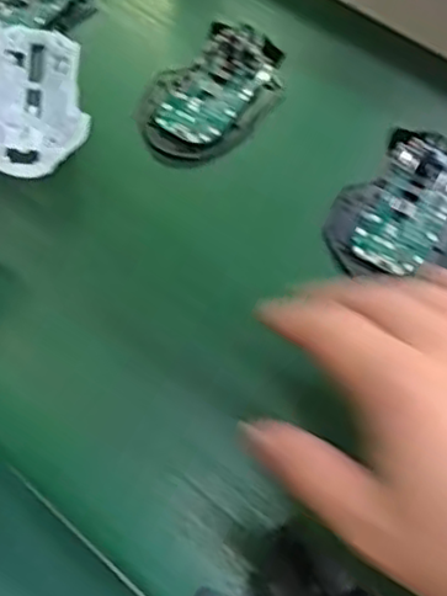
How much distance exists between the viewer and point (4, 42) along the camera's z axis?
488 millimetres

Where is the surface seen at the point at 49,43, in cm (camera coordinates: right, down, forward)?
(-11.4, -16.7, 49.8)

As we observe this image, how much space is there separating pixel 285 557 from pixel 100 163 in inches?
17.35

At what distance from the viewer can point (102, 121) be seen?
717 mm

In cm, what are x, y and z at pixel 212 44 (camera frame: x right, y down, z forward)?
(-0.7, -17.4, 52.5)

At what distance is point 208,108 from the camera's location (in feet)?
1.664

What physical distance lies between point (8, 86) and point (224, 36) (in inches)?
5.88

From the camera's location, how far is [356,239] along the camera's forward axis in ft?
1.531

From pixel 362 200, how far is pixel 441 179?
0.050 m

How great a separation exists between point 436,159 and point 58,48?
25.1 cm

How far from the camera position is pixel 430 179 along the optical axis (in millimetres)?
487

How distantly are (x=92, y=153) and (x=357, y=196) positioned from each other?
1.051 ft

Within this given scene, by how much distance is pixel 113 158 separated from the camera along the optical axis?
730 millimetres

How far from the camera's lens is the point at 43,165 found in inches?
18.17

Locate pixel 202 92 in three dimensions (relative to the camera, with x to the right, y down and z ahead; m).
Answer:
(-0.014, -0.136, 0.511)

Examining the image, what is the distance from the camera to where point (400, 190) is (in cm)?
47.9

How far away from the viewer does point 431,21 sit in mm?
581

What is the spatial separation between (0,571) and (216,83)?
319 mm
